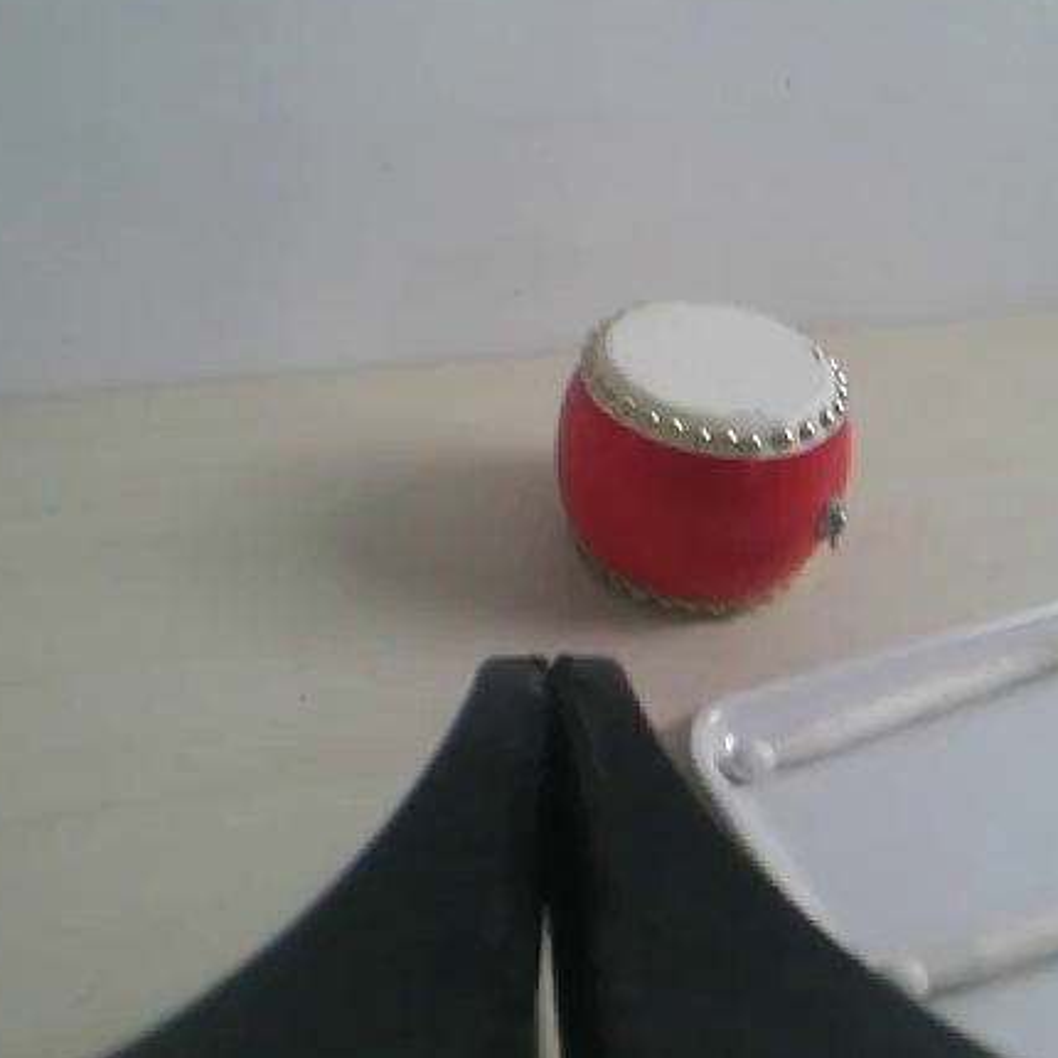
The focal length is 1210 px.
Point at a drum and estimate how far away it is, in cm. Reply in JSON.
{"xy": [704, 417], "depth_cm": 51.2}
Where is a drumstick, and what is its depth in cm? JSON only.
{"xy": [835, 734], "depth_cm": 50.5}
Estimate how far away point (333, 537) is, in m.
0.59
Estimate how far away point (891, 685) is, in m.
0.54
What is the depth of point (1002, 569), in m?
0.62
